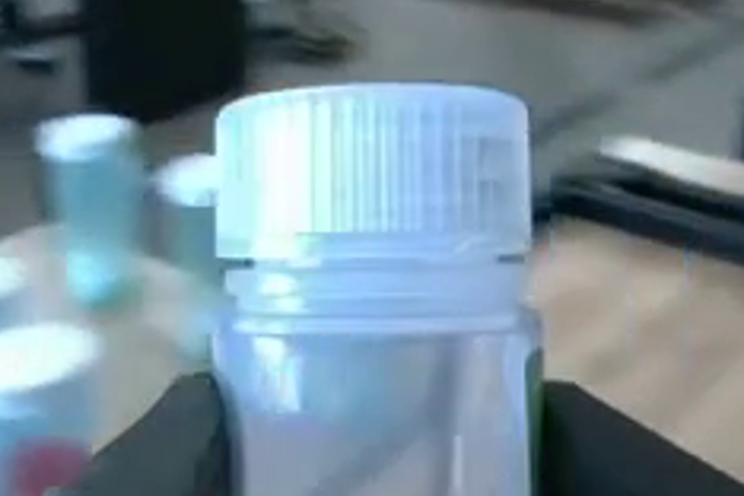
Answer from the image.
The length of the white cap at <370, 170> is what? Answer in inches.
Around 1.2 inches.
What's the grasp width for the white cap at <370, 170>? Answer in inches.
Around 0.6 inches.
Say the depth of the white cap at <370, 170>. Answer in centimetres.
Around 9.8 centimetres.
